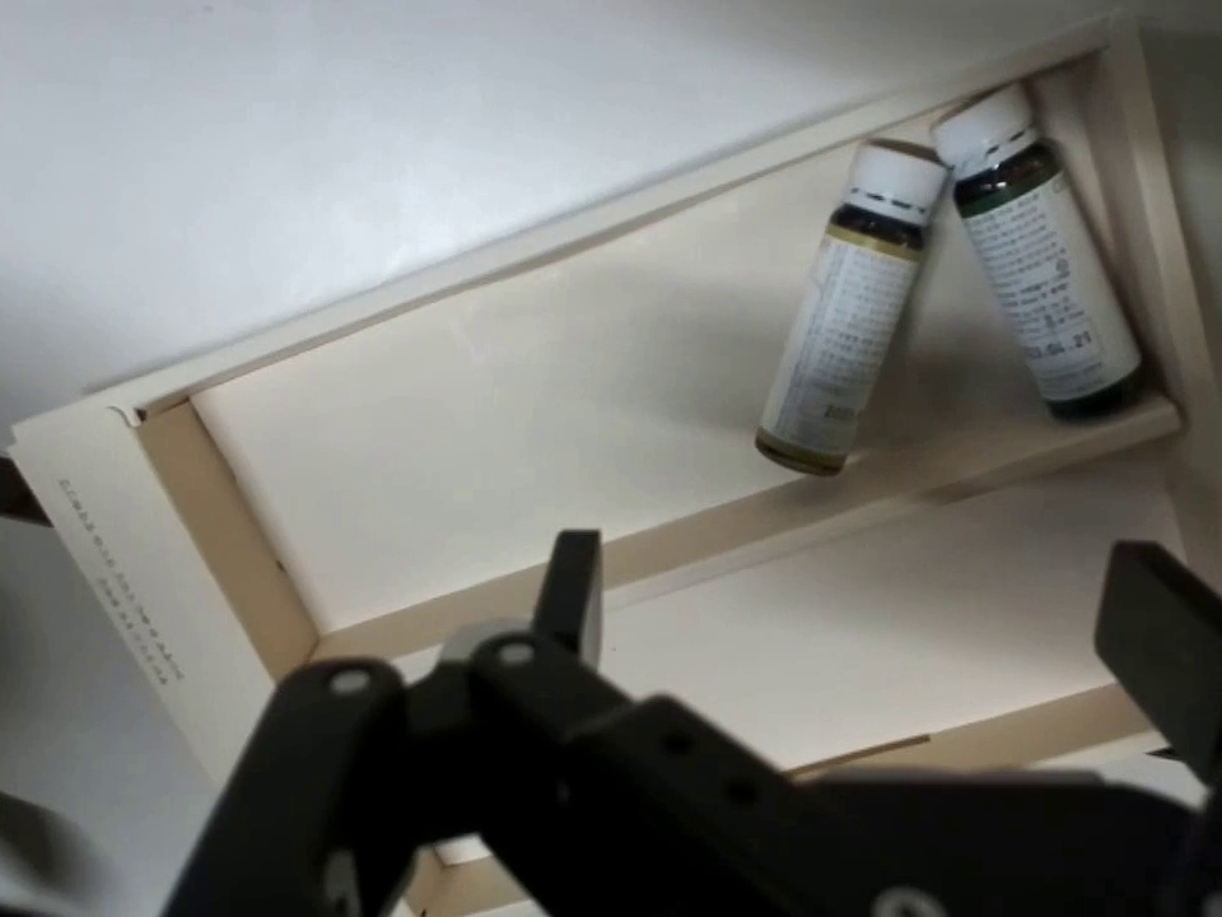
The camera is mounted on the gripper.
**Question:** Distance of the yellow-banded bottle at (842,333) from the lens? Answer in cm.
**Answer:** Somewhere near 22.2 cm.

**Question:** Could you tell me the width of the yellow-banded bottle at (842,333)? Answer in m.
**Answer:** Probably around 0.024 m.

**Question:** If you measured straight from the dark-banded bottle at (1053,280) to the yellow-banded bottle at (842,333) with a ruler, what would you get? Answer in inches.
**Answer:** About 1.9 in apart.

